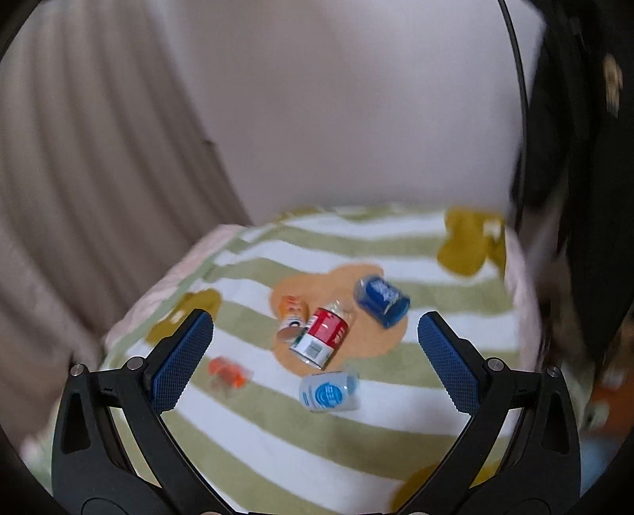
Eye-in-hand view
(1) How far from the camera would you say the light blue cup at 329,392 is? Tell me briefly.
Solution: The depth is 274 mm.
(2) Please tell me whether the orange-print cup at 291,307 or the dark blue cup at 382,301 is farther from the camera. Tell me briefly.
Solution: It's the orange-print cup.
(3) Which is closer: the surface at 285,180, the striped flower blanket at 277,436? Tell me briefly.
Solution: The closer one is the striped flower blanket at 277,436.
